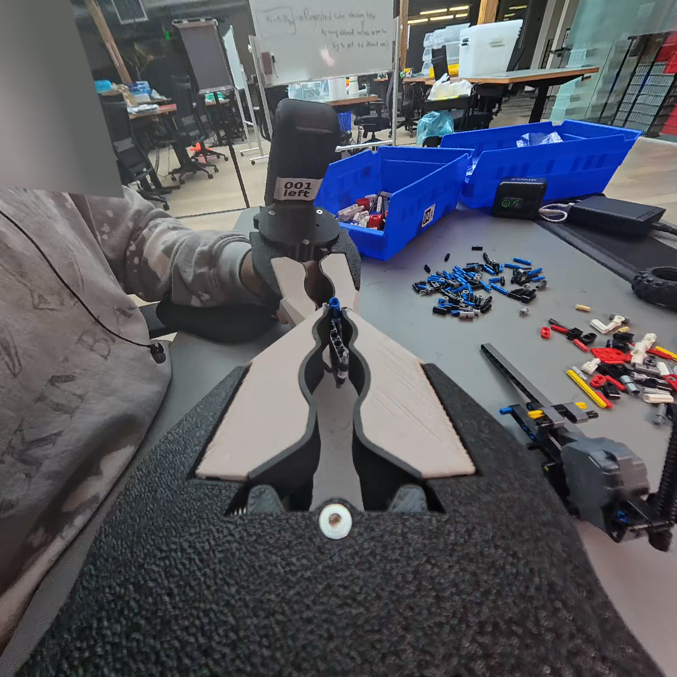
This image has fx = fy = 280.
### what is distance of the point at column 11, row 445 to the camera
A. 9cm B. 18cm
B.

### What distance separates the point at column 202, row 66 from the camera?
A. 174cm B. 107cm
A.

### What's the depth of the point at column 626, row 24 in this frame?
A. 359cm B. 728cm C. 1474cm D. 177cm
A.

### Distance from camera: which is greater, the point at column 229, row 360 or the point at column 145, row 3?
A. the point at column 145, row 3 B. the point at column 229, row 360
A.

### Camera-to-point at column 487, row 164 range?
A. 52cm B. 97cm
A.

